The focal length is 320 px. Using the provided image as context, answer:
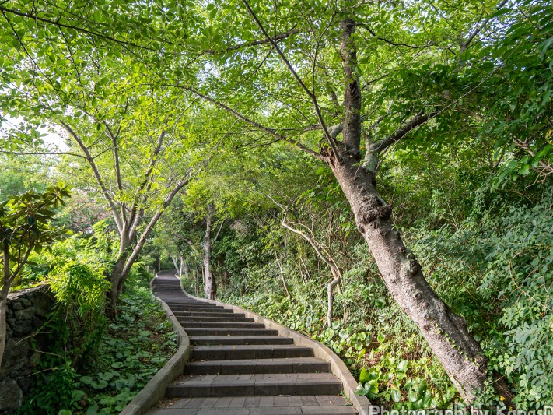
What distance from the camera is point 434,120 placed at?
3971mm

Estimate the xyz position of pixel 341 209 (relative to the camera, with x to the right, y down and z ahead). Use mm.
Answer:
(1303, 35, 6377)

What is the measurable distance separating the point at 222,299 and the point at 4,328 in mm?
11249

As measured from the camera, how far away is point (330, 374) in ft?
15.2

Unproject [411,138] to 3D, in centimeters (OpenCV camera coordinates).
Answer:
(170, -88, 395)

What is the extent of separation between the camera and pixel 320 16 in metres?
3.08

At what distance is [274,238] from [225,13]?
215 inches

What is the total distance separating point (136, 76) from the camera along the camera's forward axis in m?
3.85

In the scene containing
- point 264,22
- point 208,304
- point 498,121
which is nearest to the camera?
point 498,121

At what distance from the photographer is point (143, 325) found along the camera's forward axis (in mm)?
6715

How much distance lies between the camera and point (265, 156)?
7.93 metres

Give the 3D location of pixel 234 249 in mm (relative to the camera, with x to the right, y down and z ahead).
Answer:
(-1696, 1665, 12778)

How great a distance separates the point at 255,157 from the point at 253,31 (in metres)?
4.43

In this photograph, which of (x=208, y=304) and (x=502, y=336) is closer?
(x=502, y=336)

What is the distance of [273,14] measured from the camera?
11.6 feet

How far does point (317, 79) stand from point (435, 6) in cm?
166

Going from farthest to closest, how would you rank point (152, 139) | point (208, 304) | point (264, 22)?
point (208, 304) > point (152, 139) > point (264, 22)

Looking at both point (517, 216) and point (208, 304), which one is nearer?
point (517, 216)

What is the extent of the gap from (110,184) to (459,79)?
7.49m

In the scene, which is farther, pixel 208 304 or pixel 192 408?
pixel 208 304

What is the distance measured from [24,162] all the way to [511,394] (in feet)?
27.7

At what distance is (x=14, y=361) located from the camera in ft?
10.8

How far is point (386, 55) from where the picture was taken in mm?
4756
